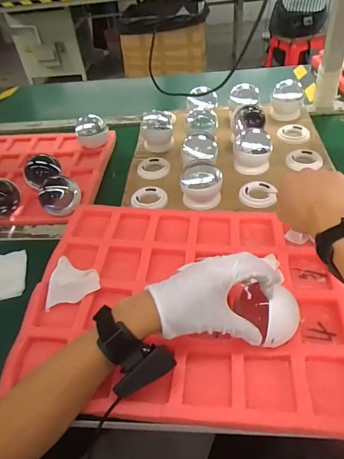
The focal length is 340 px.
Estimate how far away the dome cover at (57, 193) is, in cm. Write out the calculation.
Edges: (38, 195), (81, 195)
Actual span ≈ 7.9 cm
Span in the image = 81 − 38 = 43 px
Depth = focal length × actual span / span in the image = 340 × 7.9 / 43 = 62.5 cm
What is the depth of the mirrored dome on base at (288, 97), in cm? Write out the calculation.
Edges: (287, 79), (287, 121)
Actual span ≈ 10.3 cm
Span in the image = 121 − 79 = 42 px
Depth = focal length × actual span / span in the image = 340 × 10.3 / 42 = 83.4 cm
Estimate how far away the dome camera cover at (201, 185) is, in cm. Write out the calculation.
Edges: (201, 161), (201, 210)
Actual span ≈ 9.1 cm
Span in the image = 210 − 161 = 49 px
Depth = focal length × actual span / span in the image = 340 × 9.1 / 49 = 63.1 cm
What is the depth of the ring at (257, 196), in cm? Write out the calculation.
Edges: (238, 195), (276, 195)
Actual span ≈ 7.3 cm
Span in the image = 276 − 238 = 38 px
Depth = focal length × actual span / span in the image = 340 × 7.3 / 38 = 65.3 cm
